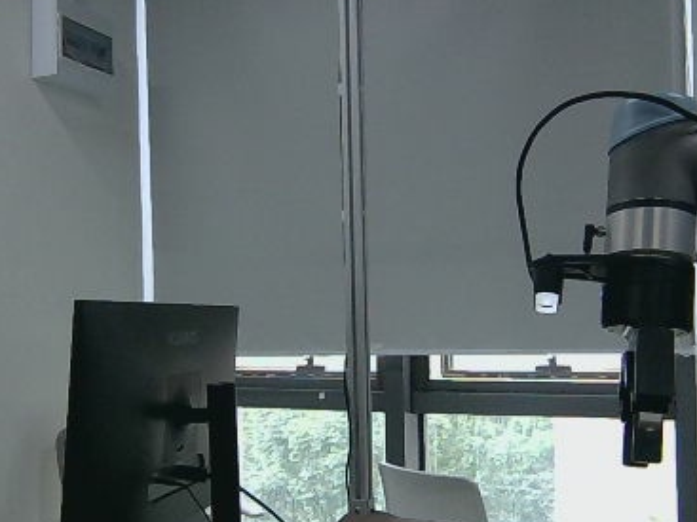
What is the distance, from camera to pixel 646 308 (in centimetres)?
73.8

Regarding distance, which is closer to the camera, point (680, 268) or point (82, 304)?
point (680, 268)

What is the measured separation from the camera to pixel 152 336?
45.61 inches

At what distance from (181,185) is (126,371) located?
198.4cm

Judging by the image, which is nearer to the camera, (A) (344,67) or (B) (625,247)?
(B) (625,247)

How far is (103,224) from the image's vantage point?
9.291ft

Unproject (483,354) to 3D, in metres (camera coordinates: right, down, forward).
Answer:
(0.398, 0.277, 2.633)

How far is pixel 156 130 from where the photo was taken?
304.4cm

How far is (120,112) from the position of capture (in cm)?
296.2

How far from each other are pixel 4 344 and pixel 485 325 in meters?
1.38

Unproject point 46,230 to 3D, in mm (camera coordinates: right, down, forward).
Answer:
(-899, -91, 2581)

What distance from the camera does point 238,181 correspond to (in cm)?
293.8

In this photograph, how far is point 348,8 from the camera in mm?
1502

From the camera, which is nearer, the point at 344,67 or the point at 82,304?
the point at 82,304

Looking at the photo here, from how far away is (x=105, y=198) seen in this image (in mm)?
2852

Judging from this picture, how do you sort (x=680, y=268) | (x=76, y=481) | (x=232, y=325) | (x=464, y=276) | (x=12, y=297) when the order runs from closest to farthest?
1. (x=680, y=268)
2. (x=76, y=481)
3. (x=232, y=325)
4. (x=12, y=297)
5. (x=464, y=276)

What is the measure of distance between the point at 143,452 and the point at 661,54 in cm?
197.3

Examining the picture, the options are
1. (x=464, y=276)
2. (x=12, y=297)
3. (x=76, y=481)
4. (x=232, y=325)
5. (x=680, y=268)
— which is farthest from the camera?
(x=464, y=276)

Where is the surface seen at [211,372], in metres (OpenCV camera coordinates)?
(-0.214, 0.176, 1.365)

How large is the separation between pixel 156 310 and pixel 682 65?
6.144ft

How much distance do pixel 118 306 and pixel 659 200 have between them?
2.076ft

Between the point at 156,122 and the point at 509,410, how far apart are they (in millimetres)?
1536

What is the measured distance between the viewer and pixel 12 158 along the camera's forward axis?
2468mm
